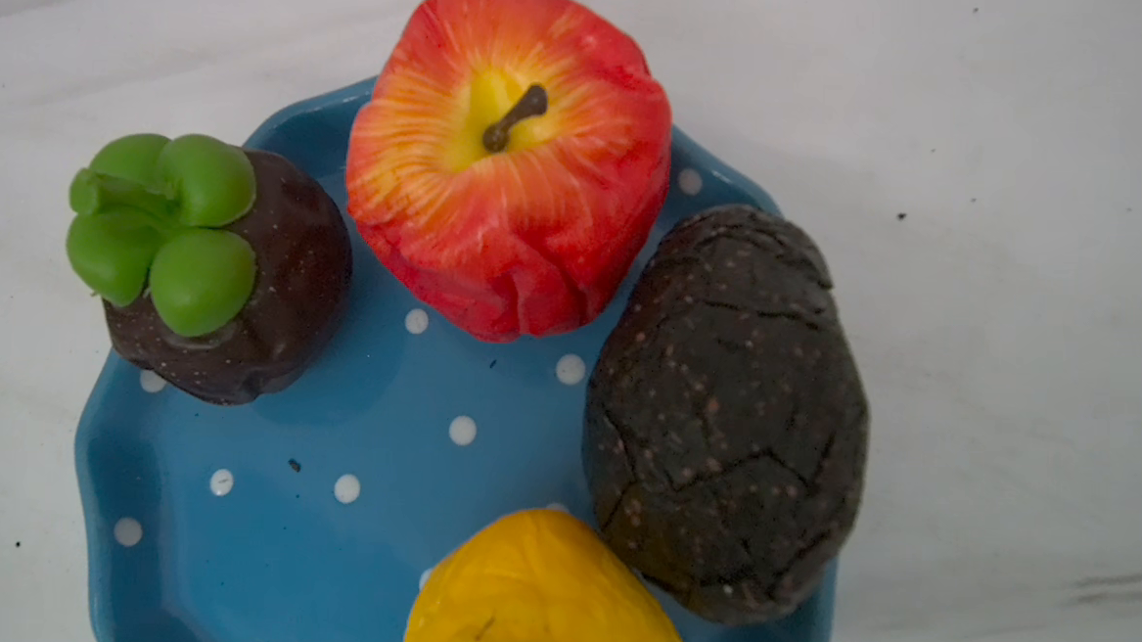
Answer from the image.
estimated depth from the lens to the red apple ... 12.0 centimeters
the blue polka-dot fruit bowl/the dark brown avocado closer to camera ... The dark brown avocado
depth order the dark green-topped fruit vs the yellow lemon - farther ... The dark green-topped fruit
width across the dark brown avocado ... 5.0 centimeters
